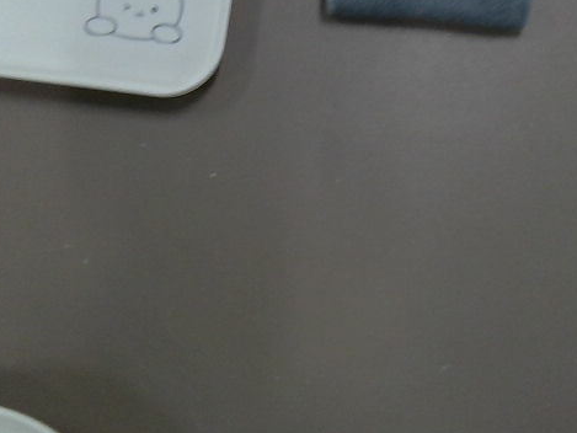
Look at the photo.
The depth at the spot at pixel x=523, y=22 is 13.2 inches.
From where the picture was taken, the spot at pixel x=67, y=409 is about 13.3 inches away.
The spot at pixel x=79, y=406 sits 13.2 inches from the camera.
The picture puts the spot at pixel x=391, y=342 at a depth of 13.0 inches.
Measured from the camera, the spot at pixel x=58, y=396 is 13.3 inches away.
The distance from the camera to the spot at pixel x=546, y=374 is 12.7 inches.
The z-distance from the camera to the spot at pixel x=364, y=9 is 13.5 inches.
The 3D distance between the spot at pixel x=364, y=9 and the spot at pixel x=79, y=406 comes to 11.4 inches.
